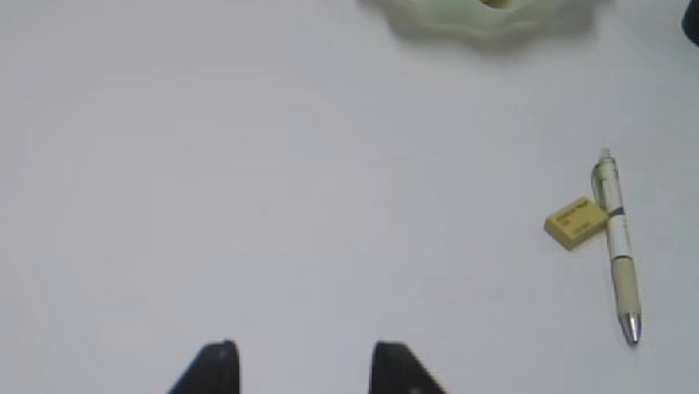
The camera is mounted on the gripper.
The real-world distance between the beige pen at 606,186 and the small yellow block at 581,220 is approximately 4 cm.
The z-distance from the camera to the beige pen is 45 cm.
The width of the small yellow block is 2 cm.
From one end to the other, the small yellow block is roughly 3 cm.
